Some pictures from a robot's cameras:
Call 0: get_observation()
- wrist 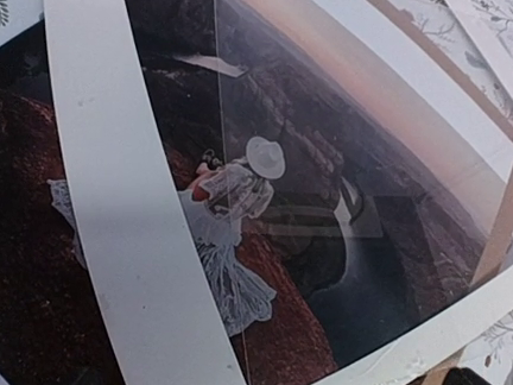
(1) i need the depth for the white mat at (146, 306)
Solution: approximately 16.7 cm
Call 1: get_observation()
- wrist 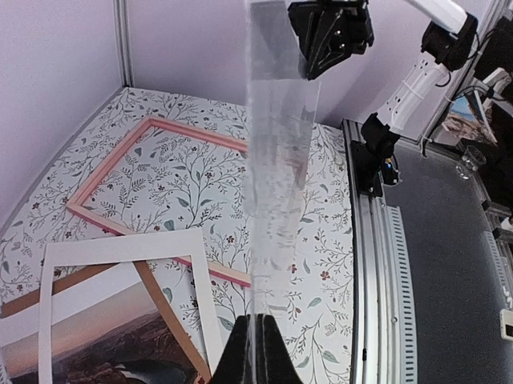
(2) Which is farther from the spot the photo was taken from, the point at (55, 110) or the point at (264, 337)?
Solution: the point at (55, 110)
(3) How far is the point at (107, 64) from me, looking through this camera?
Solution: approximately 69.0 cm
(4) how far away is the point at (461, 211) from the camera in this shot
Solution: approximately 63.1 cm
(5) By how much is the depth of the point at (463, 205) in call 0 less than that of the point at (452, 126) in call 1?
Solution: 50.5 cm
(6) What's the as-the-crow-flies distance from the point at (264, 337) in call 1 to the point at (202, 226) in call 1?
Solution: approximately 43.7 cm
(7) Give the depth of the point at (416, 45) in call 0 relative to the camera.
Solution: approximately 29.9 cm
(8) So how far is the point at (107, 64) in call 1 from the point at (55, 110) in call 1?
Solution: approximately 24.9 cm
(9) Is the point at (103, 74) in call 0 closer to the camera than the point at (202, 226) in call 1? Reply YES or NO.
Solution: YES
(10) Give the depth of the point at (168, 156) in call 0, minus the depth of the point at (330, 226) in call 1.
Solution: -34.5 cm
